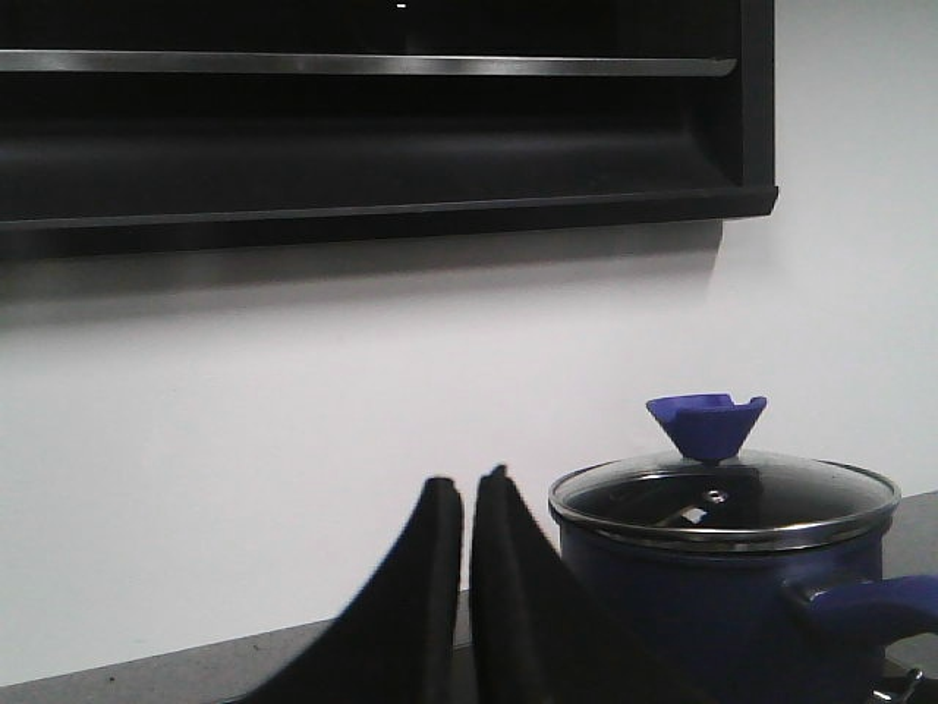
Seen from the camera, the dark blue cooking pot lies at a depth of 30.1 centimetres.
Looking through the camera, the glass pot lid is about 34.3 centimetres away.
